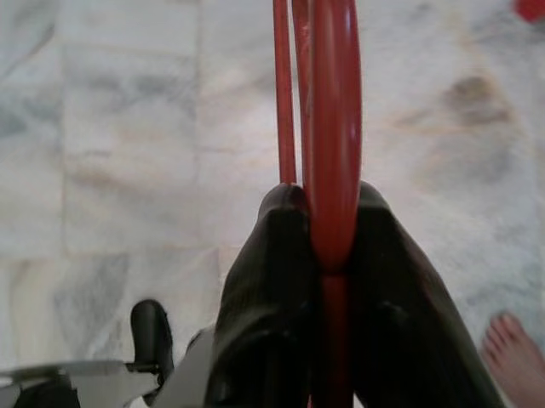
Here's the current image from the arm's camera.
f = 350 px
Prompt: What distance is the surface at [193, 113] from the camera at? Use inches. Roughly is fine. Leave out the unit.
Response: 27

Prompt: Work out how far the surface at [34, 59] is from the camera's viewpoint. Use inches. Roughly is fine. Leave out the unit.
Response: 28

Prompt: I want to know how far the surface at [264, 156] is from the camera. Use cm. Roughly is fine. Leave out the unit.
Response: 67

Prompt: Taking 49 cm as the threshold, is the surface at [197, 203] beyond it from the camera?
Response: Yes

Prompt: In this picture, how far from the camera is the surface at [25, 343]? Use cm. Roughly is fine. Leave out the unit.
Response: 67

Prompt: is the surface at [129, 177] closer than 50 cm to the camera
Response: No

